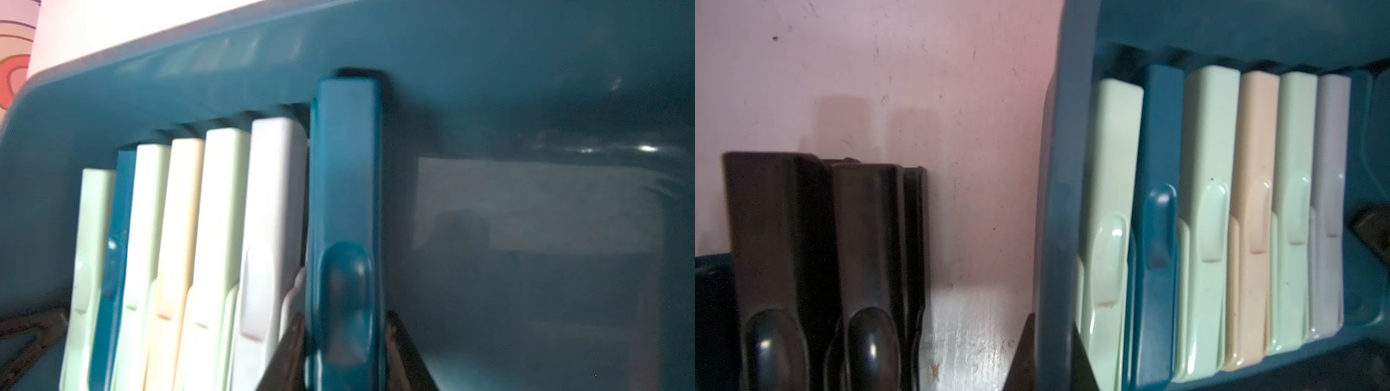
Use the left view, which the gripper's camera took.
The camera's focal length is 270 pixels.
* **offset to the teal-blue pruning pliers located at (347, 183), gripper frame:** left 0.0 centimetres, up 5.0 centimetres, forward 0.7 centimetres
